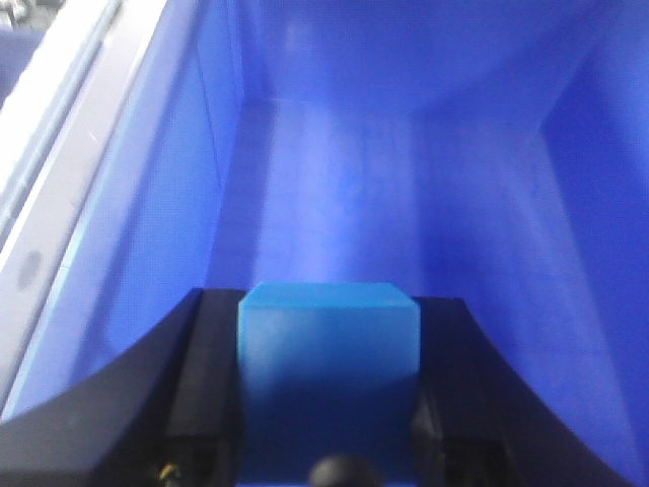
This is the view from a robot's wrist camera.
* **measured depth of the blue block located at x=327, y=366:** 9.2 centimetres
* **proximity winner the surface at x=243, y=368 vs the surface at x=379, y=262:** The surface at x=243, y=368
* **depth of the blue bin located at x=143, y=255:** 24.8 centimetres
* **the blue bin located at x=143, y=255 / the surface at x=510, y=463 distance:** 21.2 centimetres
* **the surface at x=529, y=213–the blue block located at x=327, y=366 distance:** 41.2 centimetres
